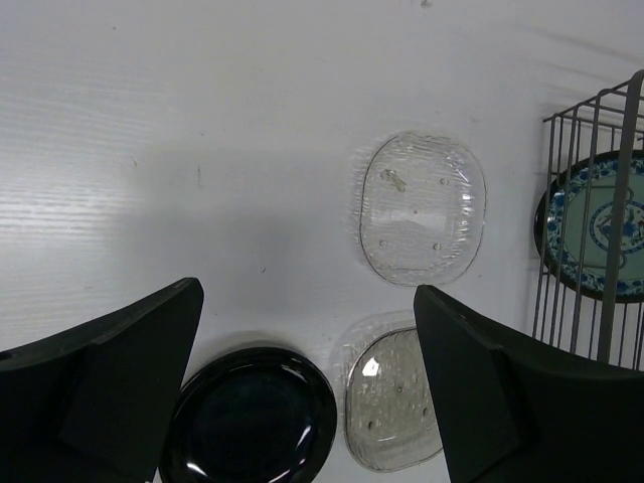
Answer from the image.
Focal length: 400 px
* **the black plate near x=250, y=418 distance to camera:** 328 mm
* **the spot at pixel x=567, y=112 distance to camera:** 453 mm
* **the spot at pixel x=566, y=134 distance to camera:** 453 mm
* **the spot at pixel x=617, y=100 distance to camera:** 483 mm
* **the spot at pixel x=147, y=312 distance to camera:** 106 mm
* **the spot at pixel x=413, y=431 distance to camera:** 409 mm
